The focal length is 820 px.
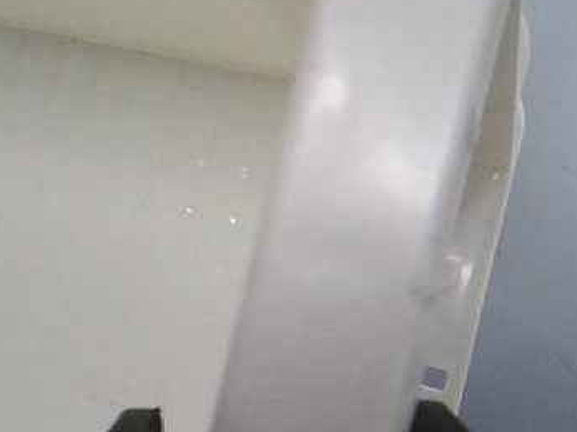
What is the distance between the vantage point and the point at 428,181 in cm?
8.2

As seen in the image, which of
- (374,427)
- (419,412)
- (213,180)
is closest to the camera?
(374,427)

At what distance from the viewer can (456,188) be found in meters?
0.084

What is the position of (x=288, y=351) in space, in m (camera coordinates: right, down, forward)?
(0.000, 0.014, 0.082)

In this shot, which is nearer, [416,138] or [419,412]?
[416,138]

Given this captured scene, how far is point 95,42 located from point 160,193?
0.212 feet

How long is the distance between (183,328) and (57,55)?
0.393ft

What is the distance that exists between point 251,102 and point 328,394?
0.750ft

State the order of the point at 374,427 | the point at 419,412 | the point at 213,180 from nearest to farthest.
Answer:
1. the point at 374,427
2. the point at 419,412
3. the point at 213,180

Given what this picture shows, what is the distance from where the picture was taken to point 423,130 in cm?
8.3

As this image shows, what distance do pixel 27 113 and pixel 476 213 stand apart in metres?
0.178

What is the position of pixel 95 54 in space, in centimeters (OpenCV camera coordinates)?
(-7.4, -6.2, 32.1)

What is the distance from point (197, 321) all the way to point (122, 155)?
0.071m

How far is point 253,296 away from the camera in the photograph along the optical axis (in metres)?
0.082

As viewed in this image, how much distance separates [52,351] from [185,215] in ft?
0.235

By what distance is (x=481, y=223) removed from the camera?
0.299 meters

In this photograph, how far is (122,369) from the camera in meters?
0.298

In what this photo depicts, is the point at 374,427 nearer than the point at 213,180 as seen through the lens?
Yes

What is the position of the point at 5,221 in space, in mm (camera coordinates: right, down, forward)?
(-111, 2, 325)

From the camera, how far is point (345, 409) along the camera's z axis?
82 millimetres

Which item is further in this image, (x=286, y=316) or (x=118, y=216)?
(x=118, y=216)

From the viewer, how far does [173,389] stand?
29.0 centimetres

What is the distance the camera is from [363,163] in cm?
8.3
